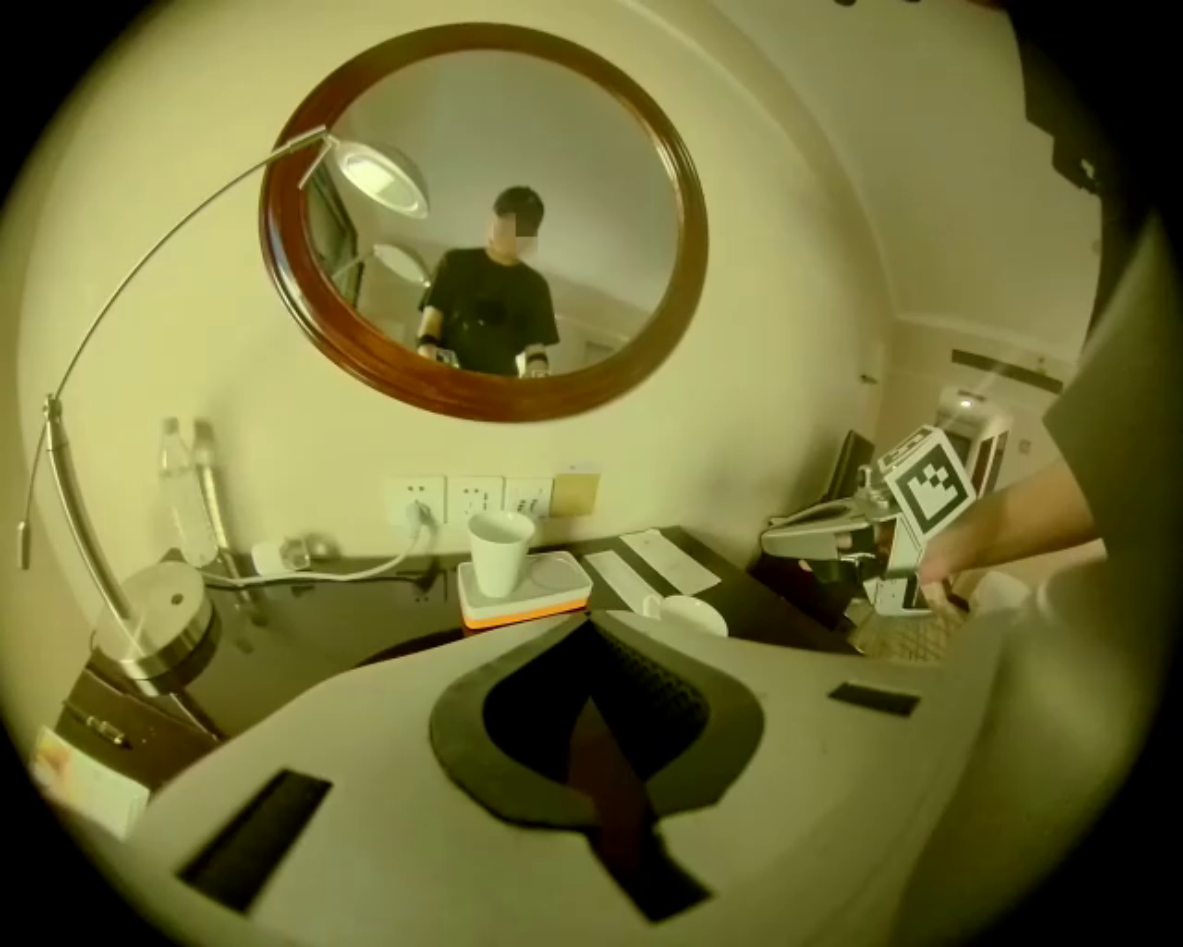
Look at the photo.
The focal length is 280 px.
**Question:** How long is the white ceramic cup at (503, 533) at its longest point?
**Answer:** 5 inches.

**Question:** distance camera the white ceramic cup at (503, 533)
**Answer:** 15 inches.

